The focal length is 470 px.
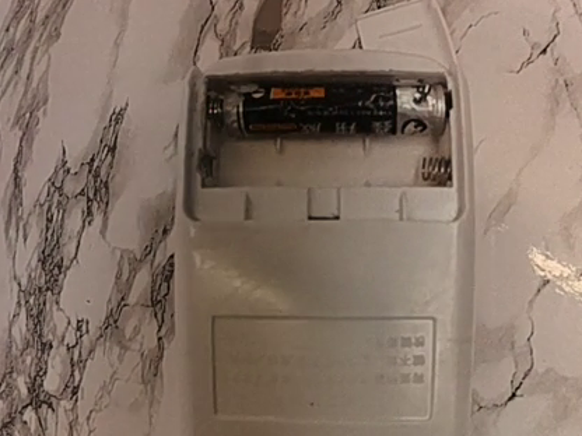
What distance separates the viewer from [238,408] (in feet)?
0.25

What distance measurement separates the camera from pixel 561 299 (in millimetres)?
146

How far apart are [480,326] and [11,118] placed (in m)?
0.33

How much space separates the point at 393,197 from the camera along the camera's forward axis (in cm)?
8.0

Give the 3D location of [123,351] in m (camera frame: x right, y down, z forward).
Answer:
(-0.089, 0.069, 0.232)

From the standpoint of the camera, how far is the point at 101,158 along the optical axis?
0.818 ft

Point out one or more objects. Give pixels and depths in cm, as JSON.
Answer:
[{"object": "spring", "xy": [434, 171], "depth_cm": 8.6}, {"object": "white remote control", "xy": [322, 383], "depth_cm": 7.5}]

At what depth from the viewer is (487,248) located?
16.0cm

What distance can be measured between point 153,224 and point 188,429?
6.36 inches

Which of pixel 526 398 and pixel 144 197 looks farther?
pixel 144 197

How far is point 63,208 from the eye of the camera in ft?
0.86

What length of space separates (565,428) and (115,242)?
0.743ft

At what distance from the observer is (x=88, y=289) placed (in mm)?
246

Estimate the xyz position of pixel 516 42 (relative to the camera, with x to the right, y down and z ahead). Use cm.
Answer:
(8.6, -7.0, 16.0)

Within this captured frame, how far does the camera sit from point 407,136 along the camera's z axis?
0.286 ft

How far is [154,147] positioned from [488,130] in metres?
0.16

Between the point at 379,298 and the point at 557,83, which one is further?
the point at 557,83

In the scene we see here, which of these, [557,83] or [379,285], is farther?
[557,83]
